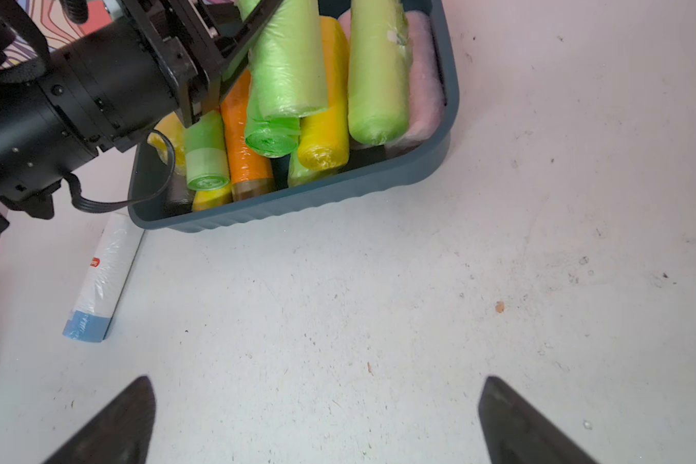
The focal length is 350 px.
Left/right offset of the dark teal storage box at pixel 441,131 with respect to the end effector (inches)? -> 3.5 in to the right
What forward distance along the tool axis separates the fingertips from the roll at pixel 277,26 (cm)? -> Roughly 19.7 cm
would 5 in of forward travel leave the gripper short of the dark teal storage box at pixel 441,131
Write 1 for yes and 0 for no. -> 1
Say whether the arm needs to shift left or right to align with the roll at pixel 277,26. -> Left
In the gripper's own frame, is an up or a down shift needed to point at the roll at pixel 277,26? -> Up
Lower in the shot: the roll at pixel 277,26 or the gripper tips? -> The gripper tips
